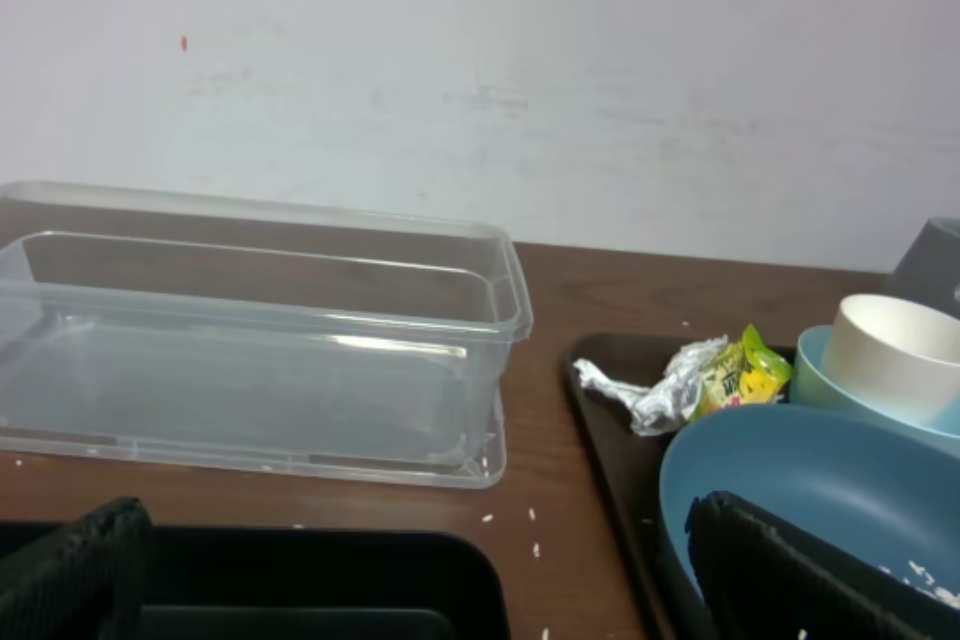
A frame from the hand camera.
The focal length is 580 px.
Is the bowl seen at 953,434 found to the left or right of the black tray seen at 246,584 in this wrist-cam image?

right

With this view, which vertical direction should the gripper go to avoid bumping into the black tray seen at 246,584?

up

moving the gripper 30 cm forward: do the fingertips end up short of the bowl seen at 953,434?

No

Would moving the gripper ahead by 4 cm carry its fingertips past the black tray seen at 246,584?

No

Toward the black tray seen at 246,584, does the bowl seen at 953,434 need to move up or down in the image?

down

